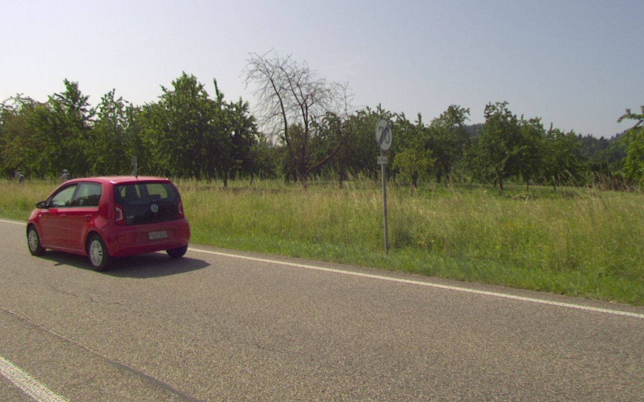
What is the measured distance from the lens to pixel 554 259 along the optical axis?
26.7 feet

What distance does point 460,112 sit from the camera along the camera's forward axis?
46.9 m

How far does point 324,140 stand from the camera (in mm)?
43760

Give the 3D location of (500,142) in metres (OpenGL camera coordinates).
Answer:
(14.12, 4.57, -38.84)

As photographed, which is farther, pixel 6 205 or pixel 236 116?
pixel 236 116

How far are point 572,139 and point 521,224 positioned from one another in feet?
157

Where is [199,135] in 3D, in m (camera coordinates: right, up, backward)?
(-8.25, 4.26, -31.83)

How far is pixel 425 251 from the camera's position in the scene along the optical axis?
389 inches

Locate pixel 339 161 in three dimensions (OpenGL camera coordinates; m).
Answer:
(1.65, 3.60, -44.76)

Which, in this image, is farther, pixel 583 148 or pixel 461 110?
pixel 583 148

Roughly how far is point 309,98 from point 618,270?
2894 cm

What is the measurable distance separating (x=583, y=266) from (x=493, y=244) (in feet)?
4.75

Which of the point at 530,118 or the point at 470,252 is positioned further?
the point at 530,118

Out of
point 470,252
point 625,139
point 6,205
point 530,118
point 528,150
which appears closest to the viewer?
point 470,252

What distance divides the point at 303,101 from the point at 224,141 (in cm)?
690

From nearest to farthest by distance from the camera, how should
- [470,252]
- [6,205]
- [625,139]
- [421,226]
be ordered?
[470,252]
[421,226]
[625,139]
[6,205]

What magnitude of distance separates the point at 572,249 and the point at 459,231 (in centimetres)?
207

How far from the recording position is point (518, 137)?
3859 centimetres

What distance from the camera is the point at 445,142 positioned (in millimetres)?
48869

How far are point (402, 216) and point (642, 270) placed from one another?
466 cm

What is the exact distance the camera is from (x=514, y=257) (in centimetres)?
856

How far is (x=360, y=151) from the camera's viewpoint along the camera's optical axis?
4488cm

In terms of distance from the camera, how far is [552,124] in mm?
44399
